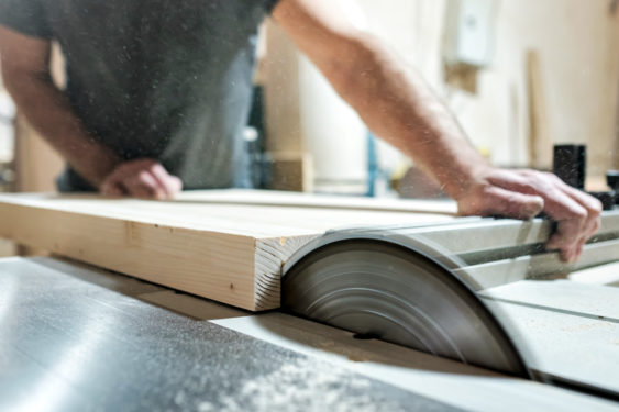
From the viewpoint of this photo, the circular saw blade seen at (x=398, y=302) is 698 millimeters away.
